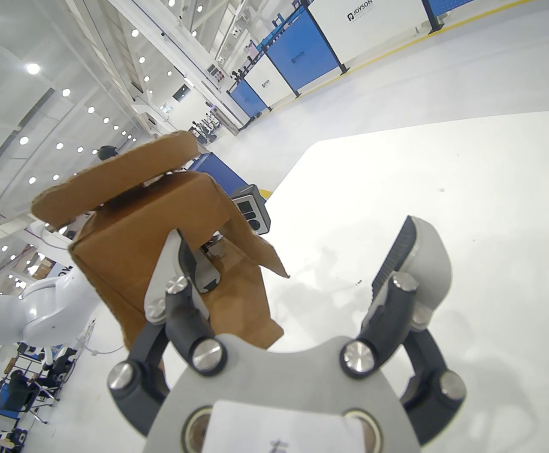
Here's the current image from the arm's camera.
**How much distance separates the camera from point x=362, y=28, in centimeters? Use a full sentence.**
Point x=362, y=28 sits 263.6cm from the camera.

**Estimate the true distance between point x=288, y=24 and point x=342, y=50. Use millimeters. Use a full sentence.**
distance from point x=288, y=24 to point x=342, y=50 is roughly 1026mm

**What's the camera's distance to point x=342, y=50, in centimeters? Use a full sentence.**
Looking through the camera, point x=342, y=50 is about 301.5cm away.

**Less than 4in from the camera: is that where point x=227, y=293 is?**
Nope

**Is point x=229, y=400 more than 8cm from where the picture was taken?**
Nope

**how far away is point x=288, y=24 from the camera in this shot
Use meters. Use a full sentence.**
The range from the camera to point x=288, y=24 is 3.174m.

